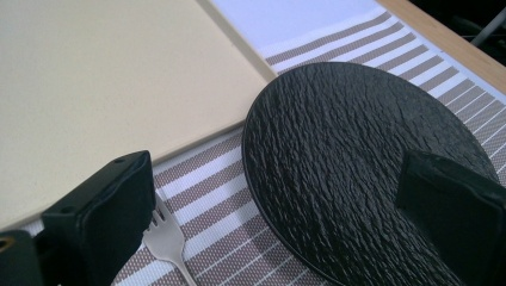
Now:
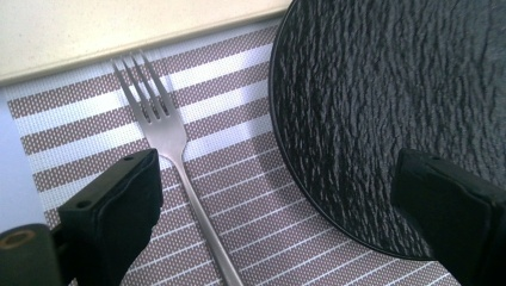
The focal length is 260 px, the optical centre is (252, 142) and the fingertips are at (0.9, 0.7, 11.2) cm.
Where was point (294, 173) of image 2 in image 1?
[286, 242]
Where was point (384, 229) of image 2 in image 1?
[390, 279]
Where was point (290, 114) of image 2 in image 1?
[269, 194]
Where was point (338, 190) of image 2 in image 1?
[332, 250]
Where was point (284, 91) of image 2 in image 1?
[259, 176]
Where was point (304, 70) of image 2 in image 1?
[271, 157]
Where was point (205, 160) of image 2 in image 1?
[204, 254]
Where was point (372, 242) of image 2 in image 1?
out of view
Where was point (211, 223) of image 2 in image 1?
out of view
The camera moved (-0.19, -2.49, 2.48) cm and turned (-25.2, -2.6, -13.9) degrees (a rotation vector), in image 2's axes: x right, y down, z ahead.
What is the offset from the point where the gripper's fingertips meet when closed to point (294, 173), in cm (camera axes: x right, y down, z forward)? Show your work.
In image 1: (286, 242)
Lens distortion: small
With the camera's turn undone = (286, 242) rotated by (25.2, 2.6, 13.9) degrees = (285, 131)
Parallax in y = 131 - 173 = -42 px
Pixels from centre = 131 - 142 = -11 px
Depth = (focal length * move down - pixels from centre * move ahead) / parallax = (260 * (-2.49) - (-11) * 2.48) / (-42) = (-647.4 - (-27.28)) / (-42) = -620.12 / (-42) = 14.8 cm
Right of the camera = (x - centre x) * depth / focal length = (294 - 252) * 14.8 / 260 = 2.4 cm
Down from the camera = (y - centre y) * depth / focal length = (173 - 142) * 14.8 / 260 = 1.8 cm
Offset = (right, down, depth) - fingertips = (2.4, 1.8, 14.8) - (0.9, 0.7, 11.2) = (1.5, 1.1, 3.6) cm
Would the fingertips close on that exact spot? no
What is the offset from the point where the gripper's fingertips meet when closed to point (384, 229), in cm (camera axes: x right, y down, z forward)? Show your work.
In image 1: (390, 279)
Lens distortion: small
With the camera's turn undone = (390, 279) rotated by (25.2, 2.6, 13.9) degrees = (365, 182)
Parallax in y = 182 - 229 = -47 px
Pixels from centre = 182 - 142 = 40 px
Depth = (focal length * move down - pixels from centre * move ahead) / parallax = (260 * (-2.49) - 40 * 2.48) / (-47) = (-647.4 - 99.2) / (-47) = -746.6 / (-47) = 15.9 cm
Right of the camera = (x - centre x) * depth / focal length = (384 - 252) * 15.9 / 260 = 8.1 cm
Down from the camera = (y - centre y) * depth / focal length = (229 - 142) * 15.9 / 260 = 5.3 cm
Offset = (right, down, depth) - fingertips = (8.1, 5.3, 15.9) - (0.9, 0.7, 11.2) = (7.2, 4.6, 4.7) cm
Would the fingertips close on that exact spot? no
